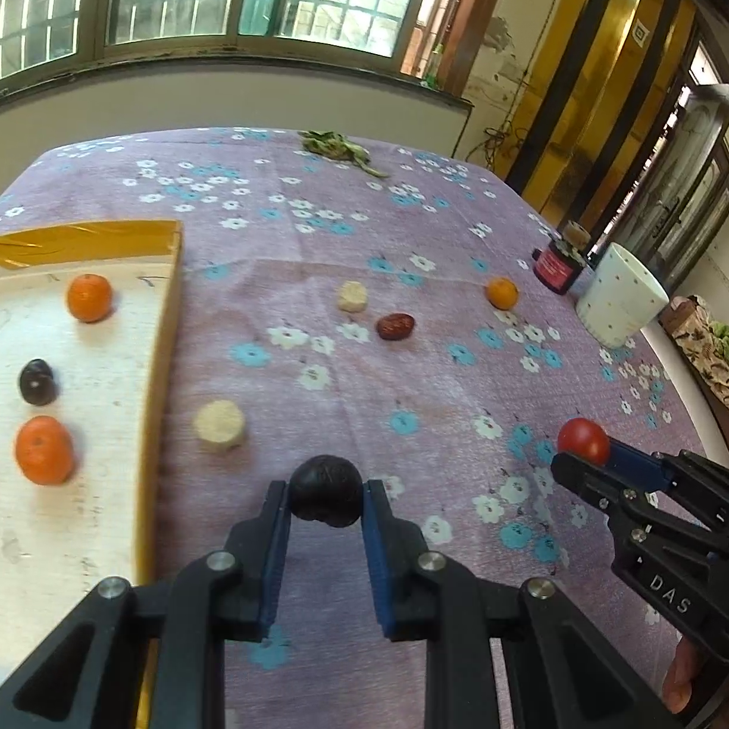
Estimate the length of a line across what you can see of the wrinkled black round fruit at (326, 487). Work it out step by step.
True size ~ 2.3 cm
Endpoints: (319, 522), (334, 455)
Size in the image = sqrt((334 - 319)**2 + (522 - 455)**2) = 69 px
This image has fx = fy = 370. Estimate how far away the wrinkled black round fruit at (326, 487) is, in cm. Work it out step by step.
Distance = focal length * true size / size in the image = 370 * 2.3 / 69 = 12.3 cm
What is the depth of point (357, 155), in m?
0.463
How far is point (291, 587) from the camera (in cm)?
15.9
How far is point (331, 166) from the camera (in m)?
0.444
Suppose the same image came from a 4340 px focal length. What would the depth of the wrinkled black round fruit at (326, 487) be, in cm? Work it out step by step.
Distance = focal length * true size / size in the image = 4340 * 2.3 / 69 = 144.7 cm
